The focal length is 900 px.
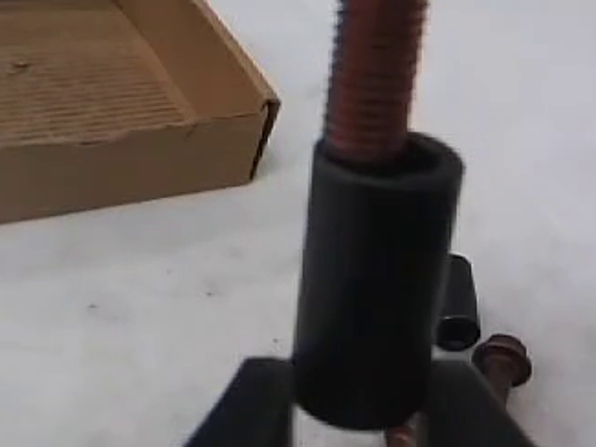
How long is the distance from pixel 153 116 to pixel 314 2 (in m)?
0.157

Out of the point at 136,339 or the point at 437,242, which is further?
the point at 136,339

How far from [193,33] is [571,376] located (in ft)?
0.684

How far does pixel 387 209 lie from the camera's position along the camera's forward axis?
0.323 feet

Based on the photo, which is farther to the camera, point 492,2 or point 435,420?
point 492,2

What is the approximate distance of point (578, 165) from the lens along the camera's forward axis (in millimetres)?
433

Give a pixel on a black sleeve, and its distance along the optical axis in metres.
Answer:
(376, 275), 0.103 metres

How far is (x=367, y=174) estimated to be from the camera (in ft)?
0.328

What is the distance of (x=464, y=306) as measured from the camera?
31.8 centimetres

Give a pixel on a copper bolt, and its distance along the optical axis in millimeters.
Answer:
(389, 0), 89 millimeters

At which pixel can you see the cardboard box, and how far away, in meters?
[197,57], 0.389 meters

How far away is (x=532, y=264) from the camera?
0.365 metres

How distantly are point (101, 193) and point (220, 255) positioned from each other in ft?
0.157

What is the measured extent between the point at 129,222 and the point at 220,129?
47mm

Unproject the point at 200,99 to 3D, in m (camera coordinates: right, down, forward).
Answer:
(-0.042, -0.053, 0.388)

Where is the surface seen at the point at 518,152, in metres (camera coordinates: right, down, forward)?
(0.106, -0.034, 0.429)

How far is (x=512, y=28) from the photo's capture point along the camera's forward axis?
53.7cm

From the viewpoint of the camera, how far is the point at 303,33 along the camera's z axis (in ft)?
1.543

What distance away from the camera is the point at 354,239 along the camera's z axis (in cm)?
10.1

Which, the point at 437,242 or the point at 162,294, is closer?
the point at 437,242
